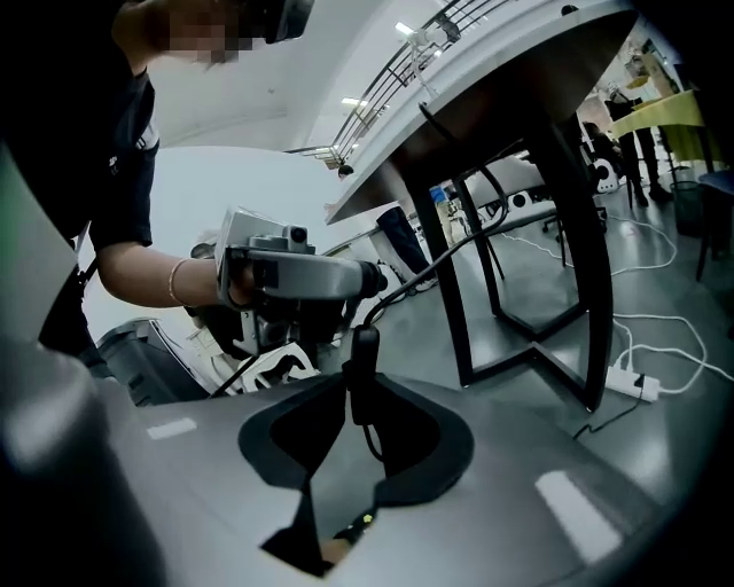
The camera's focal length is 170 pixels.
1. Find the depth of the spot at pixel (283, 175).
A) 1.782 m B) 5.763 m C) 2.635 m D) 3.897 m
A)
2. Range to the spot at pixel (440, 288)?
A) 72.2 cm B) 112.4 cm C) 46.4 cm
C)
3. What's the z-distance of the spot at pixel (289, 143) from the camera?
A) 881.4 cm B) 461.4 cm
B)
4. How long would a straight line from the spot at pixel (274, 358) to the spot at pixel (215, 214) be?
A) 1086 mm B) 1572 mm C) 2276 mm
B)
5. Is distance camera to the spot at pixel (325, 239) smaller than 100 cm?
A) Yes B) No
B)
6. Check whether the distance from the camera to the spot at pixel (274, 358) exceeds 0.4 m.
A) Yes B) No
A)
